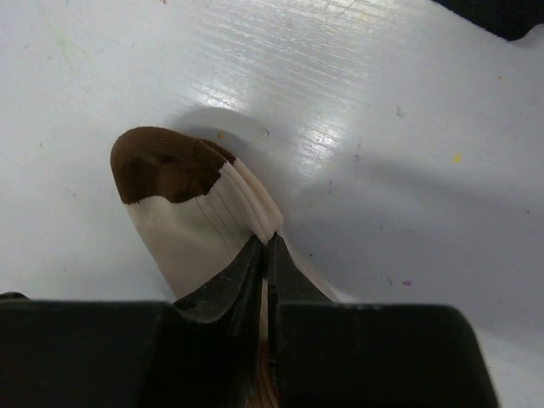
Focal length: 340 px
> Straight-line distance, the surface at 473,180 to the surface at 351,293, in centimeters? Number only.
6.8
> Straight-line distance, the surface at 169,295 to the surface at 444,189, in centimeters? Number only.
16.4
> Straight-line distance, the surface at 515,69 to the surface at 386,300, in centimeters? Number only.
9.4
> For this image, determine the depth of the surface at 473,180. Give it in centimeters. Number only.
10.7
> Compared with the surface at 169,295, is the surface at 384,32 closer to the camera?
yes
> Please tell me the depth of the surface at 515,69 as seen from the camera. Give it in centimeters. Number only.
9.1
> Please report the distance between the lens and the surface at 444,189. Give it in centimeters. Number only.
11.2
